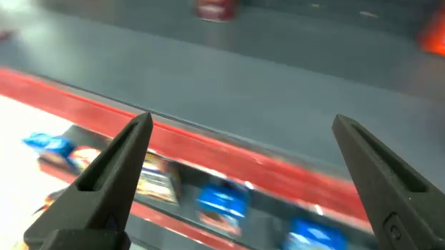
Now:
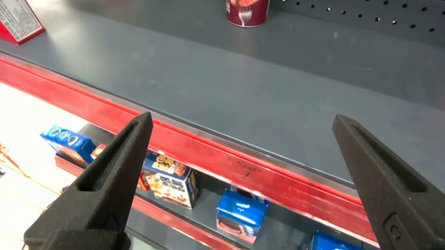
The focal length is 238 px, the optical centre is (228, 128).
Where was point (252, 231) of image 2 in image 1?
[238, 223]
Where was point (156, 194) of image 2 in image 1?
[139, 192]
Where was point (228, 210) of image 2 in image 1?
[214, 204]
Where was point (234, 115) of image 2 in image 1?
[205, 107]
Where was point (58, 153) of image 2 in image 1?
[41, 157]
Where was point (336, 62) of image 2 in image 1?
[305, 53]
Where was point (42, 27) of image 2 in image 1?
[12, 29]
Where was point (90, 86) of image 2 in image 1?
[62, 85]
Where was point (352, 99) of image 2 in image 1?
[319, 87]
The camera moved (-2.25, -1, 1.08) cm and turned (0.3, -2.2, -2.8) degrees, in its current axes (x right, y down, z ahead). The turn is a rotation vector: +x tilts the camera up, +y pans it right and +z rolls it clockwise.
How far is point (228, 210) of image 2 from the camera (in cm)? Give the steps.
Same point in image 1: (214, 204)
Lens distortion: small
Without the rotation = (214, 204) rotated by (-0.3, 2.2, 2.8) degrees = (219, 205)
Disparity in x = 219 - 228 = -9 px, too small to triangulate
Depth by eye ~ 46.8 cm
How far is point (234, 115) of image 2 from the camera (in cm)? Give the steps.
Same point in image 1: (205, 107)
Lens distortion: small
Without the rotation = (205, 107) rotated by (-0.3, 2.2, 2.8) degrees = (215, 107)
Disparity in x = 215 - 234 = -19 px
Pixels from centre = 215 - 228 = -13 px
Depth = (focal length * move right - pixels from centre * move ahead) / disparity = (238 * (-2.25) - (-13) * 1.08) / (-19) = (-535.5 - (-14.04)) / (-19) = -521.46 / (-19) = 27.4 cm
